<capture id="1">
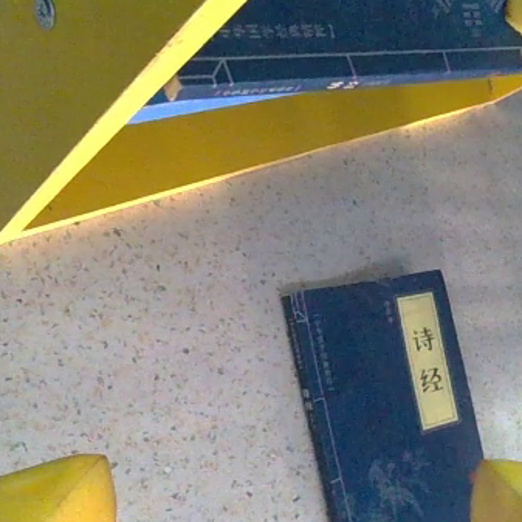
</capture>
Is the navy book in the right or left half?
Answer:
Right.
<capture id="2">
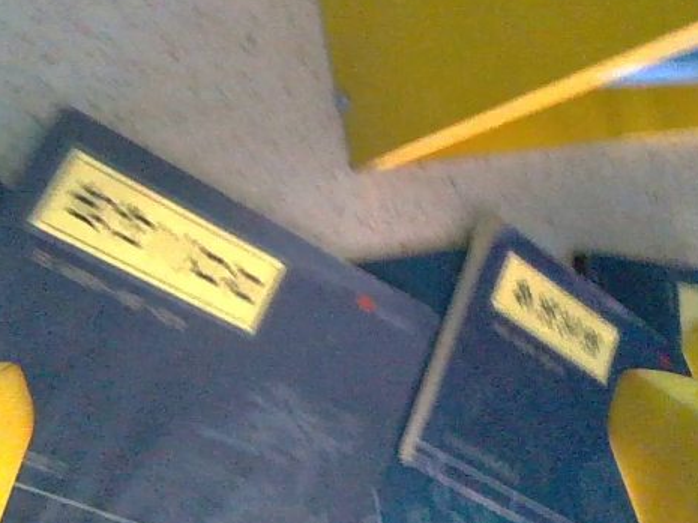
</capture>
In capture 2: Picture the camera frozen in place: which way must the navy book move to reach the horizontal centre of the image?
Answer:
Right.
